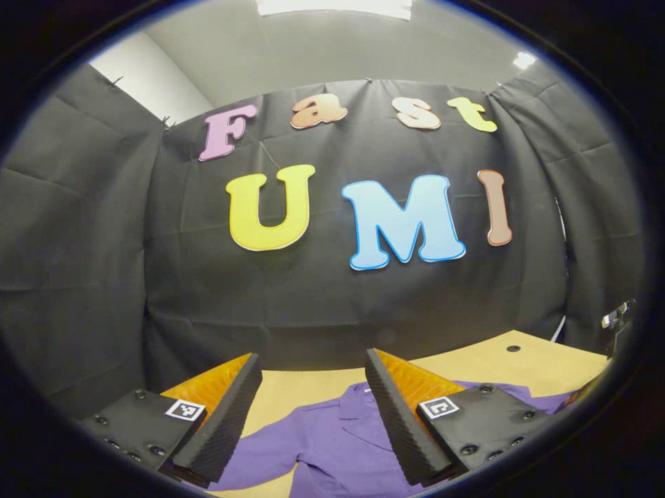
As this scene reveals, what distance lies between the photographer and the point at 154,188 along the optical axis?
97.5 cm

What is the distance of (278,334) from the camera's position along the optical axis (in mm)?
753

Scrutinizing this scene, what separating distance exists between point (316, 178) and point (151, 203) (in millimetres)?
1010

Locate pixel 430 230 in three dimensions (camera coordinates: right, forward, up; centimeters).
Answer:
(35.0, 73.3, 7.5)

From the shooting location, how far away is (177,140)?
3.347 feet

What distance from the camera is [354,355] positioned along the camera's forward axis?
72.1 cm

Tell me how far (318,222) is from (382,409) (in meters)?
0.742

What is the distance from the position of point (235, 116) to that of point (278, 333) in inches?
51.97

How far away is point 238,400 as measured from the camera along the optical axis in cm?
8.3

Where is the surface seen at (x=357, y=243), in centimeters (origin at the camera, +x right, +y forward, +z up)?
(8.8, 76.3, 2.1)

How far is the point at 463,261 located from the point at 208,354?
1.151 m

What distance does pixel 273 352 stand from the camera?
74.7 centimetres

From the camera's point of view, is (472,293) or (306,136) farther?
(306,136)

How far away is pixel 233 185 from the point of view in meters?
0.880

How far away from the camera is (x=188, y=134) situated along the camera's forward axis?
1013mm

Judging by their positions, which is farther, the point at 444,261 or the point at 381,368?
the point at 444,261

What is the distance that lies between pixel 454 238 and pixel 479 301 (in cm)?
30.3

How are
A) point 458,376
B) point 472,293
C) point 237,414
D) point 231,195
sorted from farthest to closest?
point 231,195
point 472,293
point 458,376
point 237,414

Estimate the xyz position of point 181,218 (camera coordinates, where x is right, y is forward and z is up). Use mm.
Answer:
(-745, 902, 180)

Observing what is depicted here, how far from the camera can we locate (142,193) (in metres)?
0.938

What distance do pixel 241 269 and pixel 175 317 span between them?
1.577 feet

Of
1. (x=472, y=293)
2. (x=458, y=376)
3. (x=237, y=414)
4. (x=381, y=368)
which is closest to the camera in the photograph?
(x=237, y=414)
